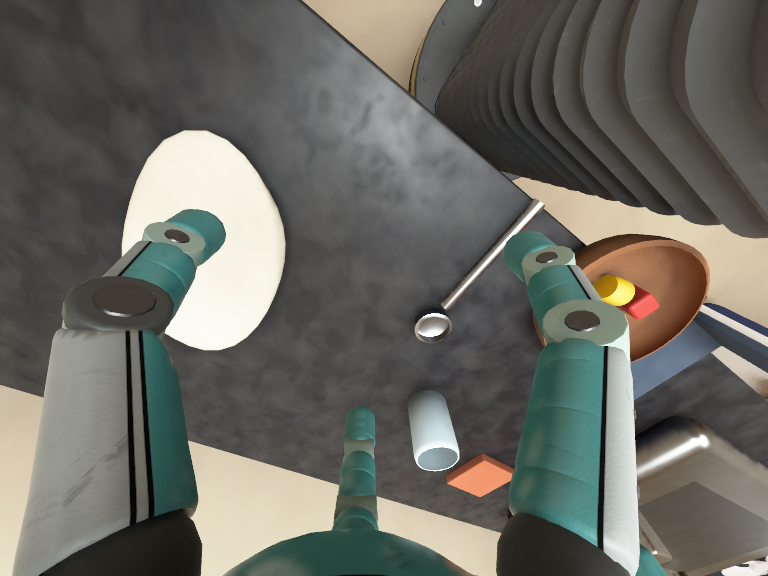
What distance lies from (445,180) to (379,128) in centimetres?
9.0

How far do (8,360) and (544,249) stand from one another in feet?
2.33

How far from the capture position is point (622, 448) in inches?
1.83

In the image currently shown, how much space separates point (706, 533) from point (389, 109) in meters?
1.16

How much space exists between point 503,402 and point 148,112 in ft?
2.08

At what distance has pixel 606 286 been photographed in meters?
0.35

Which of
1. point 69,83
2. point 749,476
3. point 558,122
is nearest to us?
point 69,83

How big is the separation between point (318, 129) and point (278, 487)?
0.90 m

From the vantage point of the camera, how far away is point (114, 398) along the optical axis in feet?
0.15

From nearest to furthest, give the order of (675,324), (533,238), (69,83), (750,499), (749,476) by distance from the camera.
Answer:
(533,238)
(69,83)
(675,324)
(749,476)
(750,499)

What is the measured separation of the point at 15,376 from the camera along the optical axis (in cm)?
42.4

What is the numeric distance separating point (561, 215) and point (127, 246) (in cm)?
148.1

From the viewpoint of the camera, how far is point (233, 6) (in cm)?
23.0

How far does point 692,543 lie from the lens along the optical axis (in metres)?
0.68

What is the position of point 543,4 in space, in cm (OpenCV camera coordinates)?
(20.6, -36.6, 34.8)

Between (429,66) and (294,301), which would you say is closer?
(294,301)

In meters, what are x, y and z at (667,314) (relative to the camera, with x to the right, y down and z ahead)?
(0.400, 0.037, 0.380)

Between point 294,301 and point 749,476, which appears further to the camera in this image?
point 749,476

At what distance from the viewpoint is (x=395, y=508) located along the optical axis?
35.48 inches

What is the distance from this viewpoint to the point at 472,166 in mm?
298

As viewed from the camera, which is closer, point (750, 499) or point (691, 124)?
point (691, 124)

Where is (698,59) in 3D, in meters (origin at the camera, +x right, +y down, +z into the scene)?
(0.188, -0.137, 0.161)

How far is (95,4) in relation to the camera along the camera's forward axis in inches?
8.93
